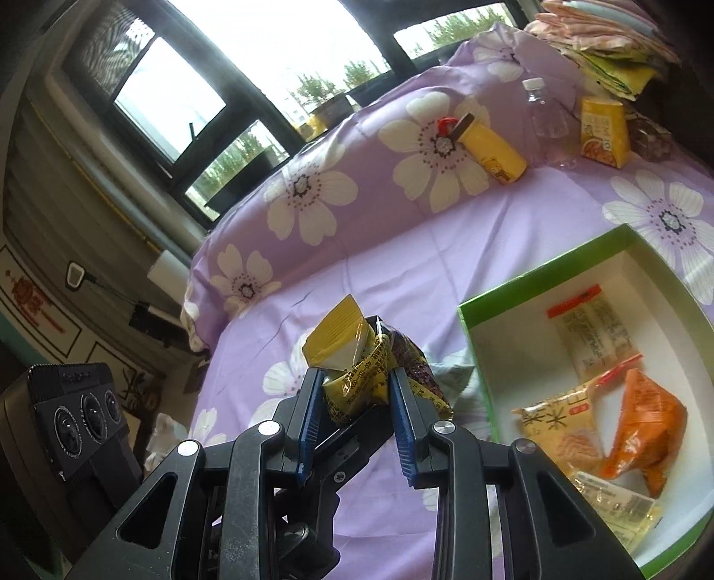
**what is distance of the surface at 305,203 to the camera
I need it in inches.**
21.4

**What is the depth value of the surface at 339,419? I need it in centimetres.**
10.6

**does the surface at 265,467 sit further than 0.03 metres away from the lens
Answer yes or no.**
Yes

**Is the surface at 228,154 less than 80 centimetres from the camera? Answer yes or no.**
No

